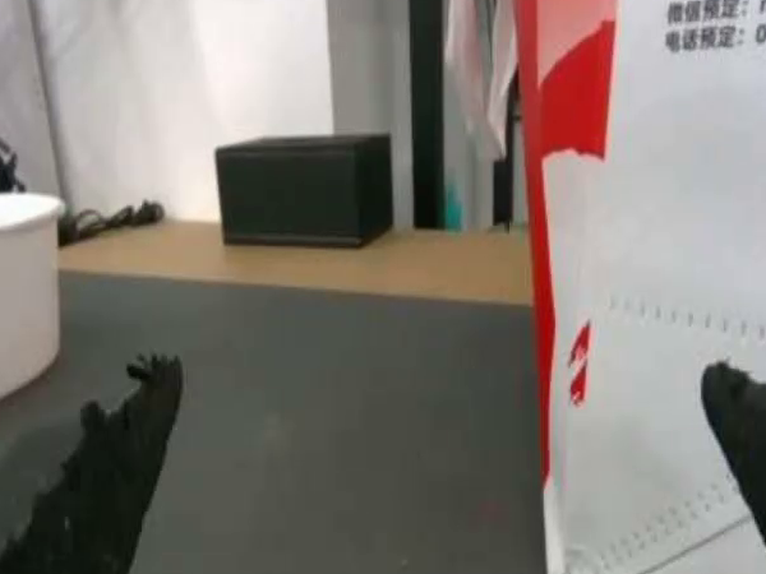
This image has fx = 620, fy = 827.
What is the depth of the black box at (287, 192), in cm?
81.7
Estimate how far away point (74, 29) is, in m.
1.00
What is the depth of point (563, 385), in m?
0.23
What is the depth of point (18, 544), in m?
0.07
